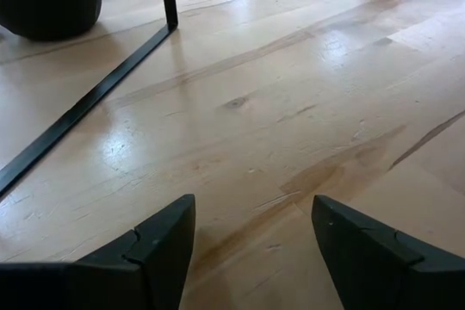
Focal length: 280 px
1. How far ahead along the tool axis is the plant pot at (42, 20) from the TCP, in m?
The plant pot at (42, 20): 0.135 meters.
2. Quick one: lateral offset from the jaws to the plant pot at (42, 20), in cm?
For the plant pot at (42, 20): 15.3 centimeters left.
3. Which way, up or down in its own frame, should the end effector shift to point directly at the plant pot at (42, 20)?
It's up.
